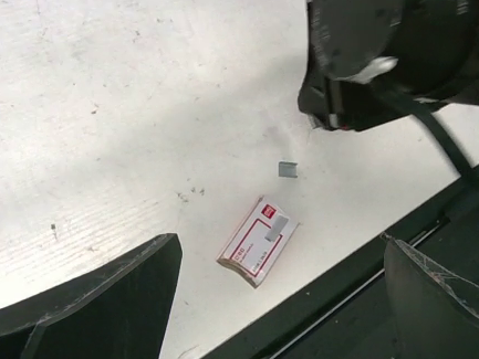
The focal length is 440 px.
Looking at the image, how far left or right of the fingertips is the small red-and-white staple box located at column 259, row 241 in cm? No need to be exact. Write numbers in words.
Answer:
Three centimetres to the left
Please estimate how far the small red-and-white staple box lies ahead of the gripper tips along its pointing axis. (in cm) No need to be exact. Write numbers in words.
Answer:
Twelve centimetres
